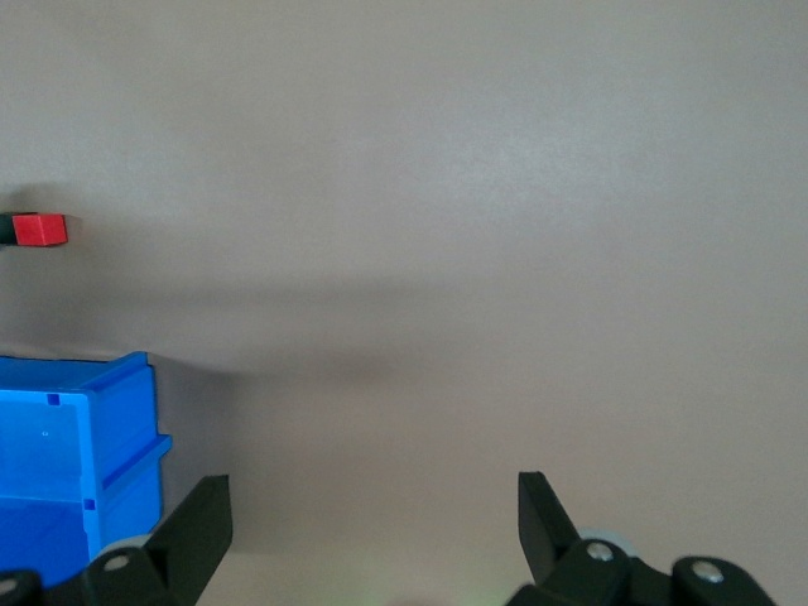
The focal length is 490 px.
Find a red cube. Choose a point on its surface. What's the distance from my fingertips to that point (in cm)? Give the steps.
Where the fingertips would meet: at (374, 482), depth ≈ 16.4 cm
Red cube: at (39, 230), depth ≈ 56.9 cm
Ahead = object depth - fingertip depth = 56.9 - 16.4 = 40.5 cm
Right of the fingertips ≈ -42.1 cm
Down from the fingertips ≈ -14.8 cm
Distance = sqrt(ahead^2 + right^2 + down^2) = sqrt(40.5^2 + (-42.1)^2 + (-14.8)^2) = 60.3 cm
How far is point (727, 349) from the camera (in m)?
0.583
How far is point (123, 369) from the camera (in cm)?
58.9
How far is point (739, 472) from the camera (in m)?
0.610
